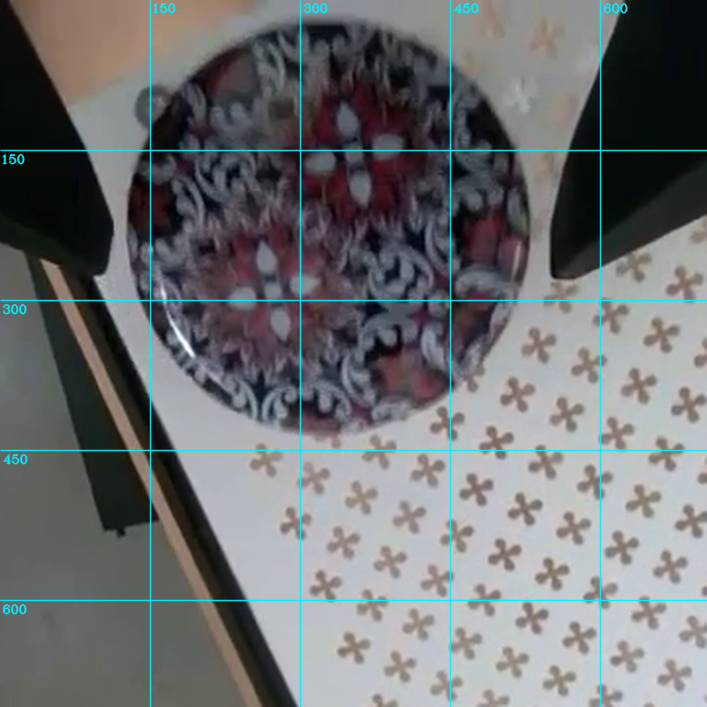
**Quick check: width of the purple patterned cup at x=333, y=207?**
0.061 meters.

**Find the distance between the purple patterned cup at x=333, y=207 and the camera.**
0.093 meters.

